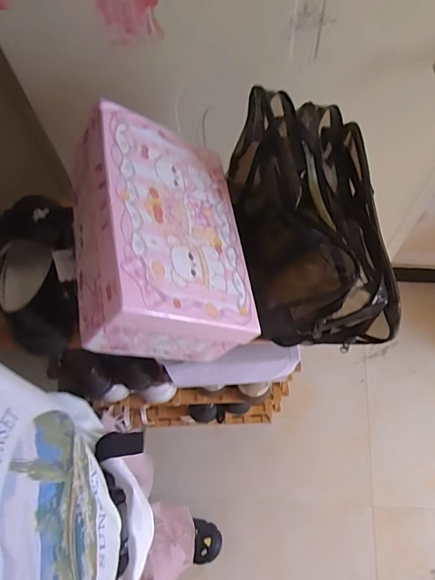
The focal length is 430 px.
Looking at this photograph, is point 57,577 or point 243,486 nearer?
point 57,577

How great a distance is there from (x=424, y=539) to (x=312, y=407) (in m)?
0.510

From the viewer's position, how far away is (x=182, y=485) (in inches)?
49.74

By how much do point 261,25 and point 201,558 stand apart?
1.219m

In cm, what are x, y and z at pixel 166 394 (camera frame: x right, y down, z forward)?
(-11.2, 23.4, 94.1)

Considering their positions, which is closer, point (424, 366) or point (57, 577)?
point (57, 577)

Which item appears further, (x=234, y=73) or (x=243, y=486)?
(x=243, y=486)

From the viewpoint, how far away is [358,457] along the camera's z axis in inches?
48.90

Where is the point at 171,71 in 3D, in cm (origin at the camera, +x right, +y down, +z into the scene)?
(-6.5, -31.9, 68.4)

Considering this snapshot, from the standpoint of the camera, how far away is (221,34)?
630mm

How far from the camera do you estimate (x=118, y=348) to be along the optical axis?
1.584 ft

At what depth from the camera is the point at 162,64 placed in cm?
67.8

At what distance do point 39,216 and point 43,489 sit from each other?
1.492 ft

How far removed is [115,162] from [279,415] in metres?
1.045

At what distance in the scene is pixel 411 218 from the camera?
102.8cm

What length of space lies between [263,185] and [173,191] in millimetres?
144

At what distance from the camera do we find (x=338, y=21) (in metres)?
0.629

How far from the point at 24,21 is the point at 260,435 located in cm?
113.2

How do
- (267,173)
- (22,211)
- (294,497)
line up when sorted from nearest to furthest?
(267,173) < (22,211) < (294,497)

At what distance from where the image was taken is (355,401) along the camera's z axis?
1.355m

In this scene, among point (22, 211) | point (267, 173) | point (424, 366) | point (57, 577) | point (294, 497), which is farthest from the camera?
point (424, 366)

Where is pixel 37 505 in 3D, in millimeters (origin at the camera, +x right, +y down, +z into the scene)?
(-110, 133, 259)

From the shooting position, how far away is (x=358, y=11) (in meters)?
0.620
